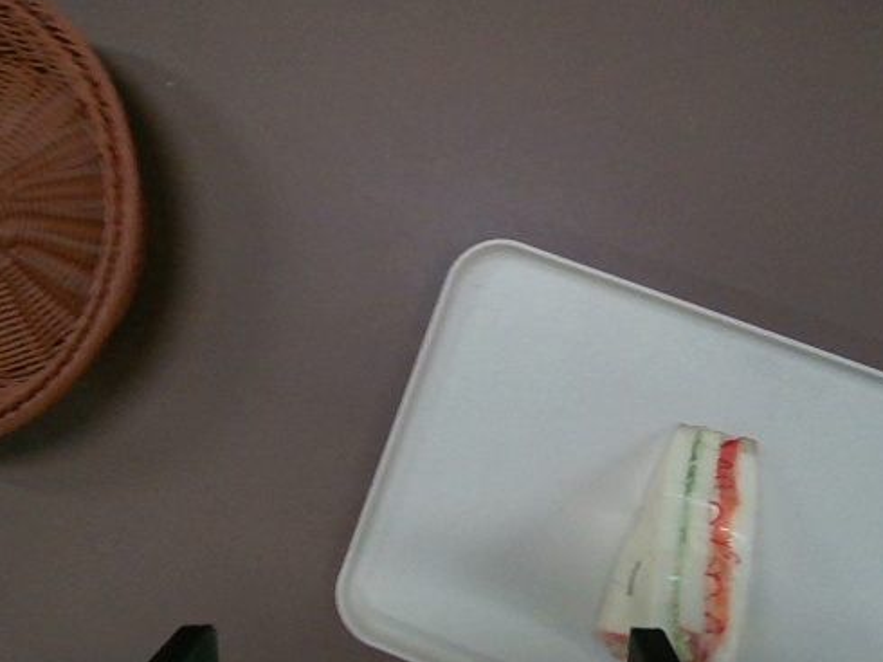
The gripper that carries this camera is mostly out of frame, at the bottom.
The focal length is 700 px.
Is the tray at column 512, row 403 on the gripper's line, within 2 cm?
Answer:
No
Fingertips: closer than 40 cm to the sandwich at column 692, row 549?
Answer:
Yes
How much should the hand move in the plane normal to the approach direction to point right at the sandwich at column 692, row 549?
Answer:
Right by 13.9 cm, down by 7.0 cm
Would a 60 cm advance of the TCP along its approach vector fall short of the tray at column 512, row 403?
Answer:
No
